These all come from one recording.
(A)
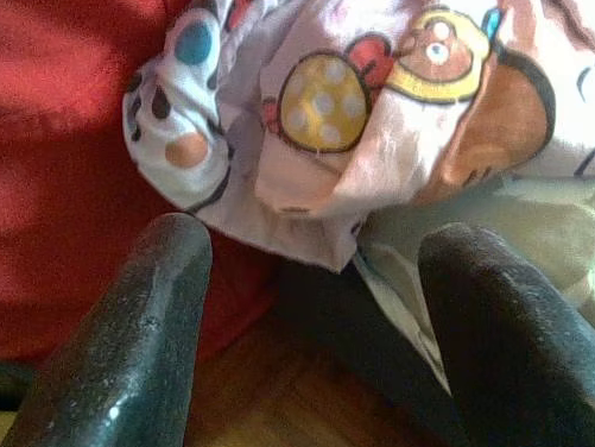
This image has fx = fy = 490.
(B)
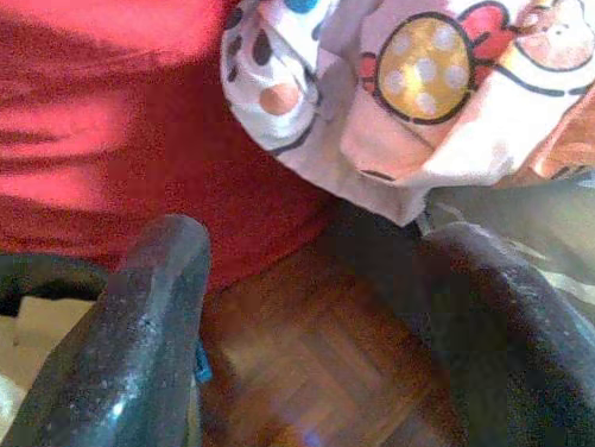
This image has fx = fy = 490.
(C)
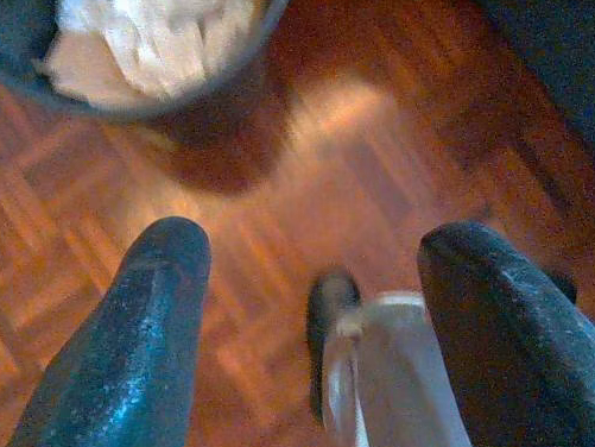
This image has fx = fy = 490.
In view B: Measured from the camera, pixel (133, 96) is 31.4 centimetres away.
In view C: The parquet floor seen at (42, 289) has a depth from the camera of 63.9 centimetres.
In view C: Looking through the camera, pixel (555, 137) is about 66.3 centimetres away.
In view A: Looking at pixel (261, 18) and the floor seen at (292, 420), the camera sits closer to pixel (261, 18).
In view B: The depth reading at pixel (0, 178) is 31.2 centimetres.
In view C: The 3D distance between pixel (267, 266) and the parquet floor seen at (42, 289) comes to 30.7 centimetres.
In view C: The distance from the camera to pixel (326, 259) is 65.1 centimetres.
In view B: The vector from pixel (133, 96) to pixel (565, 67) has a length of 26.5 centimetres.
